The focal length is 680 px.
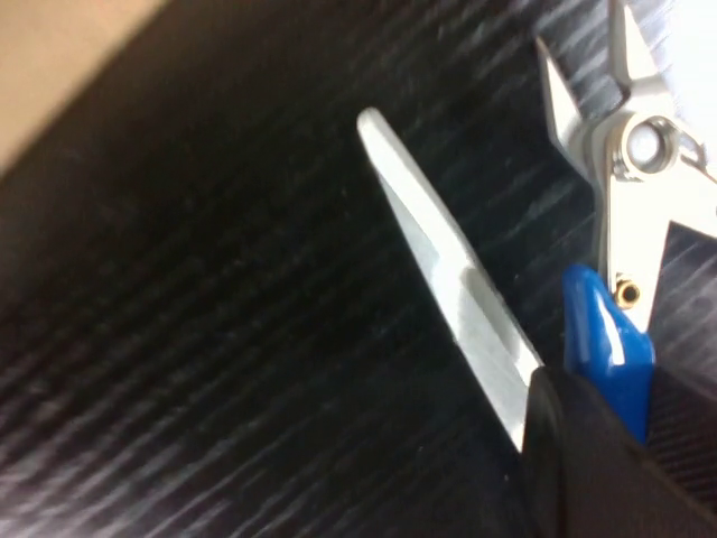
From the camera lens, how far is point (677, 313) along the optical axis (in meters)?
0.140

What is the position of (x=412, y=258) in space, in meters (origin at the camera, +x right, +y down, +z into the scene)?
(0.011, -0.005, 0.132)

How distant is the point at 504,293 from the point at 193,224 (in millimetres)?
62

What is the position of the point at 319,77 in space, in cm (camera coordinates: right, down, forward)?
(-0.6, -3.7, 12.1)

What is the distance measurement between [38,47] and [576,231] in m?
0.103

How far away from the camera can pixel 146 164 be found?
0.122 metres

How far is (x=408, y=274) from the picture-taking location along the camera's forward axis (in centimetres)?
13.3

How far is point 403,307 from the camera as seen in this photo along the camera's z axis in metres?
0.135

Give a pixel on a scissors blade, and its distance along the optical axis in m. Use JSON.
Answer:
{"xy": [448, 280], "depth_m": 0.134}

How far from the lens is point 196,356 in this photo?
13.3 cm

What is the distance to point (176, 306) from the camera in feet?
0.426

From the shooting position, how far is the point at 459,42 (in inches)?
4.82

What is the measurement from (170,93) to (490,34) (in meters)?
0.058

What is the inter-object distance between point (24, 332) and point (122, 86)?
4.9 centimetres

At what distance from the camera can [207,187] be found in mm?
125
